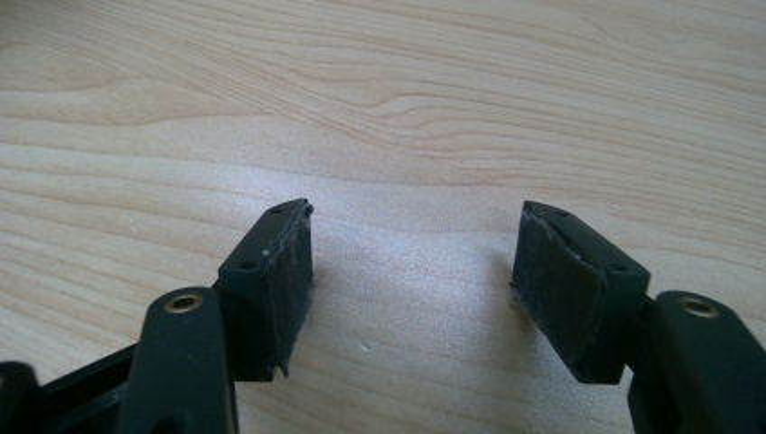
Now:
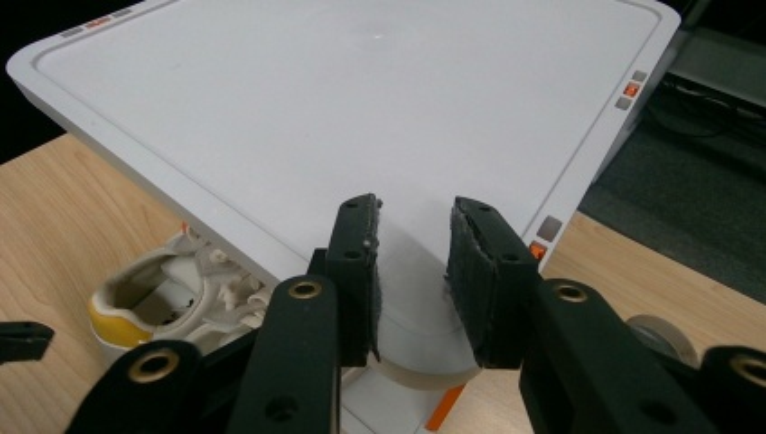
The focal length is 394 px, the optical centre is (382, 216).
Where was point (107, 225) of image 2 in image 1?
out of view
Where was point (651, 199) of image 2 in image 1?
out of view
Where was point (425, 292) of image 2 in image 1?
moved
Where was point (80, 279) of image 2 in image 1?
out of view
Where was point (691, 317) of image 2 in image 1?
out of view
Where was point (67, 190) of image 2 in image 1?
out of view
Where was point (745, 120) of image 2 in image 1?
out of view
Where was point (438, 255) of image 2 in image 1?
moved
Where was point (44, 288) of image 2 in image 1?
out of view
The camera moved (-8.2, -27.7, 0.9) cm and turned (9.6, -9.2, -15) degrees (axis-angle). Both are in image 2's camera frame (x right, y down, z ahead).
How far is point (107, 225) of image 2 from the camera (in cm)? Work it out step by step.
Match in image 1: out of view, so can't triangulate
Estimated depth ≈ 32.9 cm
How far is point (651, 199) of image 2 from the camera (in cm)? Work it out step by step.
Match in image 1: out of view, so can't triangulate
Estimated depth ≈ 123.8 cm
